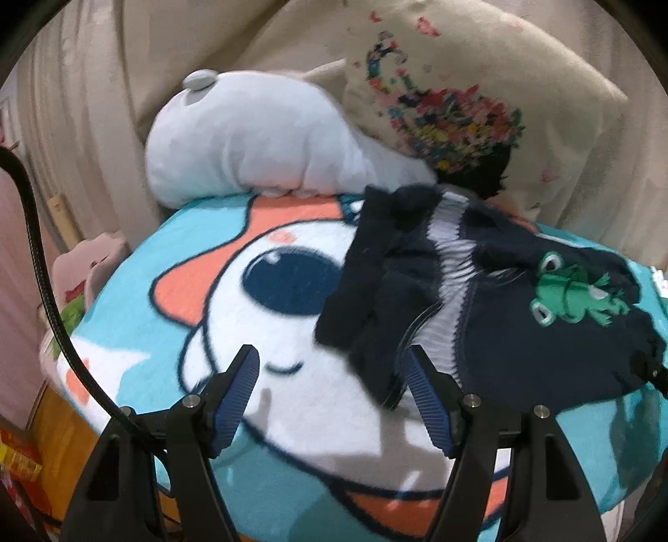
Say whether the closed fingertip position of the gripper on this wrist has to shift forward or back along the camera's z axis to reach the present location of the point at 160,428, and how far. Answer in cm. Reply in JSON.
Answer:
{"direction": "back", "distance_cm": 7.1}

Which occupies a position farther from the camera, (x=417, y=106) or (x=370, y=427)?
(x=417, y=106)

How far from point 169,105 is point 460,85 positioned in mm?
399

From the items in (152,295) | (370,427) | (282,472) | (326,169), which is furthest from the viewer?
(326,169)

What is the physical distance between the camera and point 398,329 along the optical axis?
169 mm

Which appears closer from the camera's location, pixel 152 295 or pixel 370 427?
pixel 370 427

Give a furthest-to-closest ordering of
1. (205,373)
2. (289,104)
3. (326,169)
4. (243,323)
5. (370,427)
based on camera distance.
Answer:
(326,169) → (289,104) → (243,323) → (205,373) → (370,427)

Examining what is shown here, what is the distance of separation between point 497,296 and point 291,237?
0.731 ft

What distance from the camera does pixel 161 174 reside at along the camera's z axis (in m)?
0.309

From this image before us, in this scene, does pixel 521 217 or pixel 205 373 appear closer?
pixel 205 373

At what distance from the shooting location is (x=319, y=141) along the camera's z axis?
0.271m

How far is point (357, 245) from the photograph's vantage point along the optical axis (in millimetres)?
223

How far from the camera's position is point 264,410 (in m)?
0.150

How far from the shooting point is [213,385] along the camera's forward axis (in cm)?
8.0

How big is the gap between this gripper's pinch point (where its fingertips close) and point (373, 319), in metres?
0.056

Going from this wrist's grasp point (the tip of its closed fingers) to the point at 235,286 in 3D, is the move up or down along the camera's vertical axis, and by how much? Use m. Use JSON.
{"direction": "up", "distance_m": 0.029}

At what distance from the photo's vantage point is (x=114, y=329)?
0.192 metres

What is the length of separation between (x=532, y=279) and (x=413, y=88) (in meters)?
0.233

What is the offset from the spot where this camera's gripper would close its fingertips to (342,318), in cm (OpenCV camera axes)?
(0.7, -0.7, 5.1)

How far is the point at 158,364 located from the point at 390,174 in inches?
13.06

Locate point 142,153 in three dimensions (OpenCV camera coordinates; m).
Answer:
(-0.400, -0.267, 0.382)

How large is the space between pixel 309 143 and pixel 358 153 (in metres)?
0.062

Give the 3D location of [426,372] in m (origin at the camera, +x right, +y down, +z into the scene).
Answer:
(0.037, 0.036, 0.091)

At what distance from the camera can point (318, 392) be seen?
0.159 meters

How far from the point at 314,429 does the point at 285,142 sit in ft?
0.946

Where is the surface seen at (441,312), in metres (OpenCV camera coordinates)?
(0.085, 0.025, 0.188)

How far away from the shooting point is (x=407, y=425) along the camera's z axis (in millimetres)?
140
